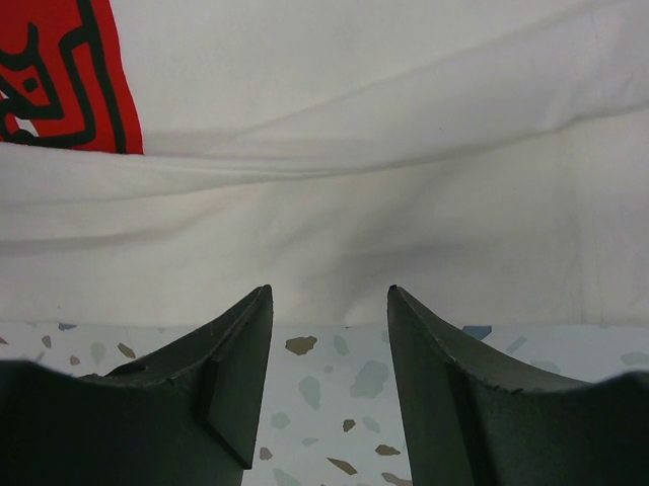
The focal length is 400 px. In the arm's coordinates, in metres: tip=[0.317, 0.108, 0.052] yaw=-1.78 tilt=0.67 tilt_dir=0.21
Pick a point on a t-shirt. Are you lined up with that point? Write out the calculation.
T-shirt: pixel (335, 233)
Where the gripper would land if lowered straight down: (356, 264)
Gap right in the picture ≈ -0.010 m
Gap up in the picture ≈ 0.014 m
Picture right, in the arm's axes = (cos(yaw), sin(yaw)) = (cos(-1.78), sin(-1.78)) = (-0.208, -0.978)
Picture up, in the arm's axes = (-sin(yaw), cos(yaw)) = (0.978, -0.208)
Move = gap right × picture right + gap up × picture up = -0.010 × (-0.208, -0.978) + 0.014 × (0.978, -0.208) = (0.016, 0.007) m
New position = tip + move = (0.317, 0.108) + (0.016, 0.007) = (0.333, 0.115) m
Distance to move = √(0.016² + 0.007²) = 0.017 m
Lined up (within 0.02 m)? 0.017 < 0.02, so yes
